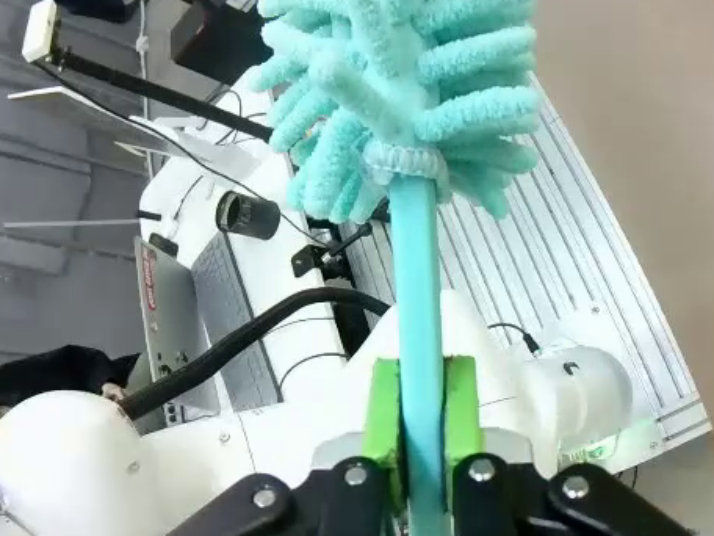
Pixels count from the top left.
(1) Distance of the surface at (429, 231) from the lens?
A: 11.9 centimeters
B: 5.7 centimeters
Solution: A
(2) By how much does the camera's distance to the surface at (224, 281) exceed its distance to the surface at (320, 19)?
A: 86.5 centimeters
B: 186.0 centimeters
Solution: A
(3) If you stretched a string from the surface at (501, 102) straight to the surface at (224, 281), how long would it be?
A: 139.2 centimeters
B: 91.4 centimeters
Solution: B
